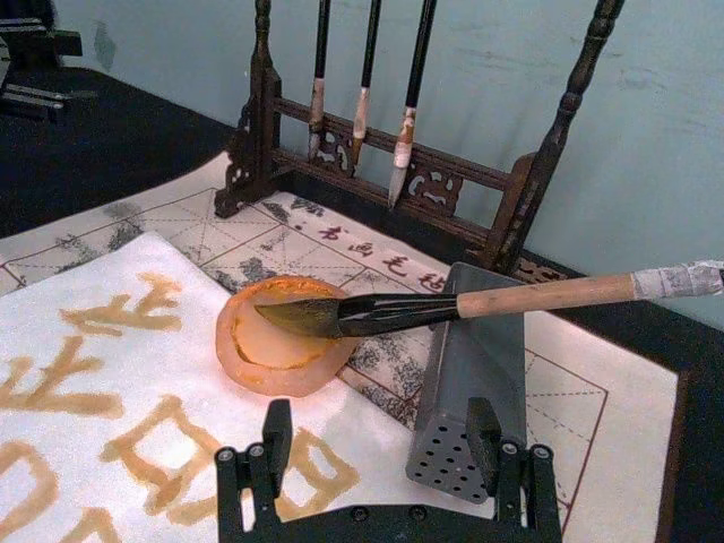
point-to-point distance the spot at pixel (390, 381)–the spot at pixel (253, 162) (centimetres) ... 25
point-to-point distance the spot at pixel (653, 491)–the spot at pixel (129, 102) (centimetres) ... 76
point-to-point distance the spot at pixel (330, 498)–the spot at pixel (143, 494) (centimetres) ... 9
